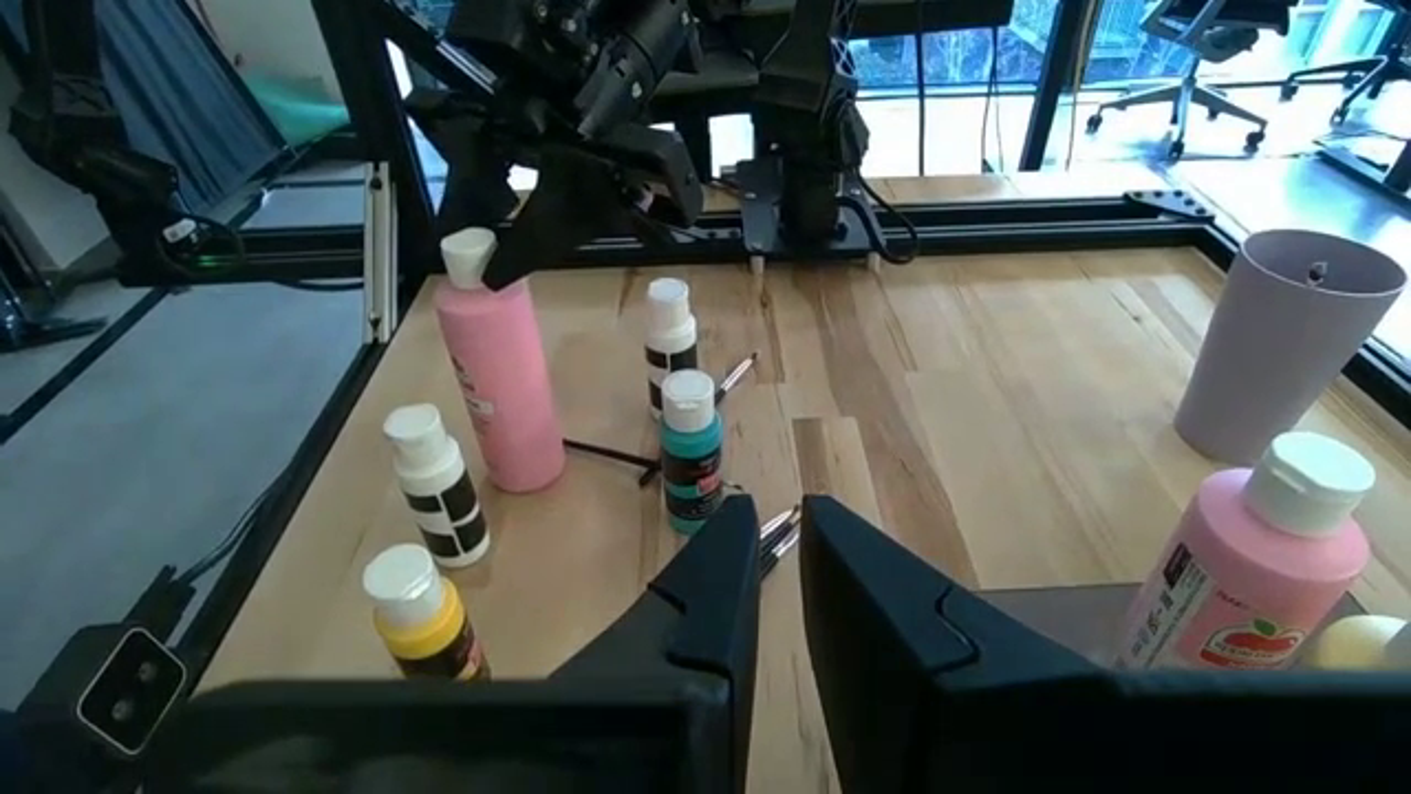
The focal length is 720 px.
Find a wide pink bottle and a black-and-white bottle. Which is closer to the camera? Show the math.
Wide pink bottle: pixel (488, 318), depth: about 37.0 cm
Black-and-white bottle: pixel (669, 294), depth: about 44.4 cm
Comparison: 37.0 < 44.4
Closer to the camera: wide pink bottle
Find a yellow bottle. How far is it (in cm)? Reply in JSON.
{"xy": [1363, 642], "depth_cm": 20.1}
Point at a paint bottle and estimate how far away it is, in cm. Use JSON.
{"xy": [419, 609], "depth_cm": 28.5}
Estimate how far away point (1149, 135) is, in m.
3.26
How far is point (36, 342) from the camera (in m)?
2.12
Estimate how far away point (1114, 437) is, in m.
0.47
